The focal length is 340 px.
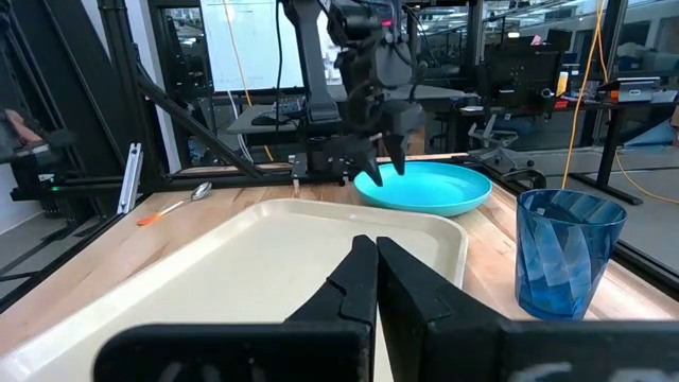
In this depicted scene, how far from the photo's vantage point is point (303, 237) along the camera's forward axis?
512mm

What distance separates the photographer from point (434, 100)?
1.14 metres

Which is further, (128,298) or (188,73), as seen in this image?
(188,73)

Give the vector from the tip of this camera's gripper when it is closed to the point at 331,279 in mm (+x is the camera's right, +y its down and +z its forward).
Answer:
(-14, 0, -36)

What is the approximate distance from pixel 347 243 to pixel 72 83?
2.71m

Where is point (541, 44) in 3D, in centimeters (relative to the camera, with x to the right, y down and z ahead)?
(127.3, -97.6, 223.9)

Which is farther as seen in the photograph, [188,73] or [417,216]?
[188,73]

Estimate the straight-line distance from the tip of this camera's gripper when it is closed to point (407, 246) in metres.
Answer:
0.38

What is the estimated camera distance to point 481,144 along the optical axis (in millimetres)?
3617

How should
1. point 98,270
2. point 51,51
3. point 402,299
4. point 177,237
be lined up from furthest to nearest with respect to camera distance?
1. point 51,51
2. point 177,237
3. point 98,270
4. point 402,299

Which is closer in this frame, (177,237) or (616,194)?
(177,237)

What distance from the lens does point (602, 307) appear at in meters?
0.35

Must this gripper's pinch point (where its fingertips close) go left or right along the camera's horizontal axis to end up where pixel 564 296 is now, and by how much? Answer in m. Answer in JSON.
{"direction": "right", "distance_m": 0.191}

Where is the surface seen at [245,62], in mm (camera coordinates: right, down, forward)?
(-912, -1185, 3106)

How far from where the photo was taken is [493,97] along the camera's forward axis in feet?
7.79

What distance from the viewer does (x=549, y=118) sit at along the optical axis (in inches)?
98.90

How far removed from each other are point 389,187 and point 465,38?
3.49 metres

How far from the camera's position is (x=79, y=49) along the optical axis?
234.5cm

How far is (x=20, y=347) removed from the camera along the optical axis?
0.954 ft

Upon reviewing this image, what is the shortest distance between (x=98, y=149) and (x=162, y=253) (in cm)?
252.4

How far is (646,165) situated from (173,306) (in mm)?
4740

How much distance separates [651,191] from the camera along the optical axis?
299.0 centimetres

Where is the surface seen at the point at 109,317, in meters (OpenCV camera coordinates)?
(-0.242, 0.127, 0.350)

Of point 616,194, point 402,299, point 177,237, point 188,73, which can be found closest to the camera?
point 402,299

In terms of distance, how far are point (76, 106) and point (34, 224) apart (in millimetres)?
1022

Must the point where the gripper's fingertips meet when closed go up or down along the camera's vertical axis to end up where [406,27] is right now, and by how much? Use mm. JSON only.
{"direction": "up", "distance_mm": 244}

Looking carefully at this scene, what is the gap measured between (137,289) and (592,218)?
18.84 inches
